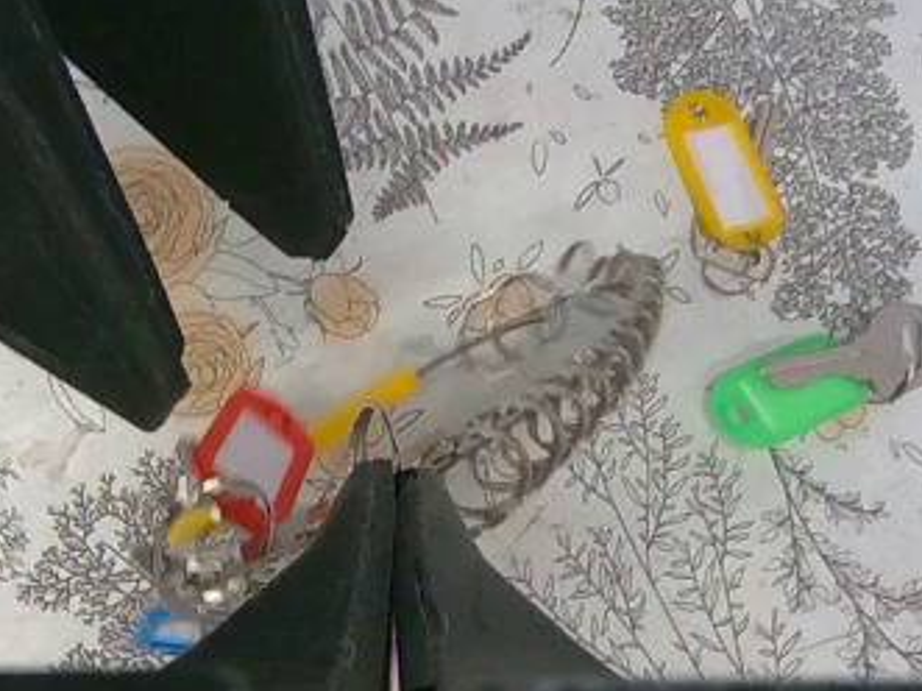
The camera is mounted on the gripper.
Input: Work out how long the yellow-tagged key at pixel column 722, row 171 is.
Output: 1.8 inches
Input: What's the minimum gripper opening that fits around the yellow-tagged key at pixel column 722, row 171?
Output: 0.9 inches
Input: Depth estimate for the yellow-tagged key at pixel column 722, row 171, please.
Output: 11.6 inches
